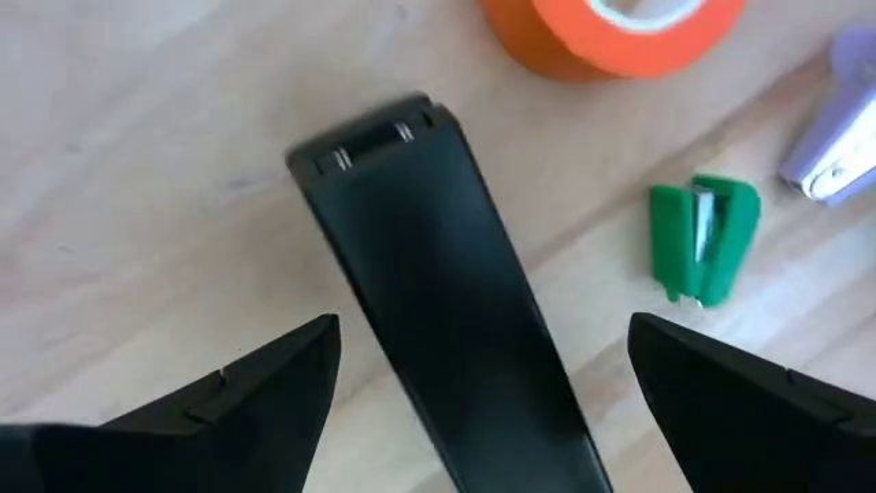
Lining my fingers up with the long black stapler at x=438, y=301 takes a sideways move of 0.011 metres to the left.
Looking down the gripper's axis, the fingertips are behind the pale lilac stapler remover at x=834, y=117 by 0.041 metres.
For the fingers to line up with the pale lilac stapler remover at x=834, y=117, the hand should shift 0.107 metres to the right.
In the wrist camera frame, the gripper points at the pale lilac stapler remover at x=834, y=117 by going up.
